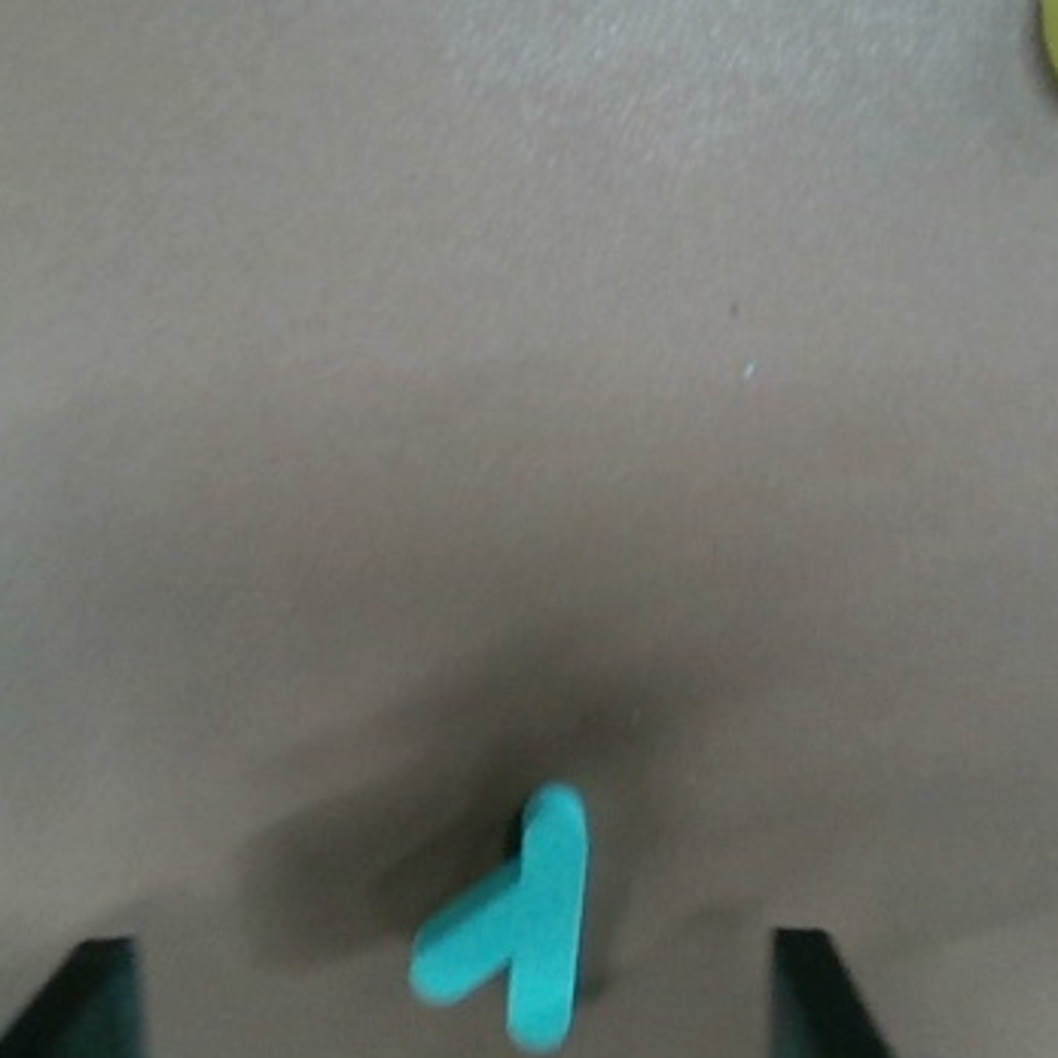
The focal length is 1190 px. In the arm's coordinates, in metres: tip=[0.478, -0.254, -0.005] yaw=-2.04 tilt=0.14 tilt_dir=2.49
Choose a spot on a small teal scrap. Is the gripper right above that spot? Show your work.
Small teal scrap: at (519, 919)
Where the gripper would land: (459, 966)
Gap right in the image ~ 0.009 m
Gap up in the image ~ 0.010 m
Image right, in the arm's axes = (cos(yaw), sin(yaw)) = (cos(-2.04), sin(-2.04)) = (-0.452, -0.892)
Image up, in the arm's axes = (-sin(yaw), cos(yaw)) = (0.892, -0.452)
Move = gap right * image right + gap up * image up = 0.009 * (-0.452, -0.892) + 0.010 * (0.892, -0.452) = (0.005, -0.013) m
New position = tip + move = (0.478, -0.254) + (0.005, -0.013) = (0.483, -0.267) m
Distance to move = sqrt(0.005**2 + (-0.013)**2) = 0.014 m
Lined up (within 0.02 m)? 0.014 < 0.02, so yes
